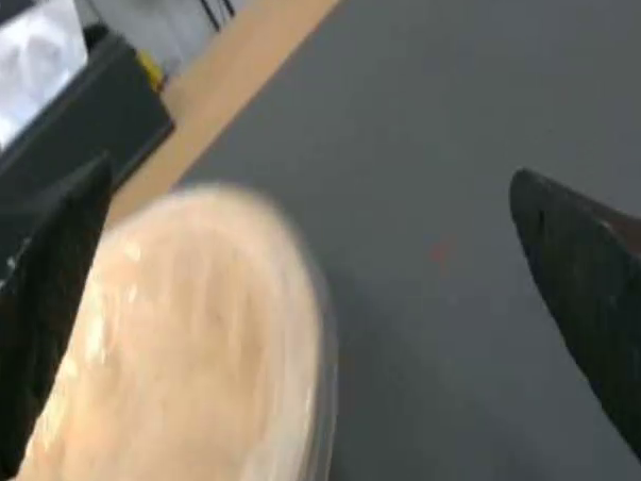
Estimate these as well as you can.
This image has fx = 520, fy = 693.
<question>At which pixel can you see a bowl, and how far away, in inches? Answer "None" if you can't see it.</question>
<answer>[186, 376], 9 inches</answer>
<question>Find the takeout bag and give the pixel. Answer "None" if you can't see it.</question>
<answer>None</answer>
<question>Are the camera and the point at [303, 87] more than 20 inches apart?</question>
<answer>No</answer>
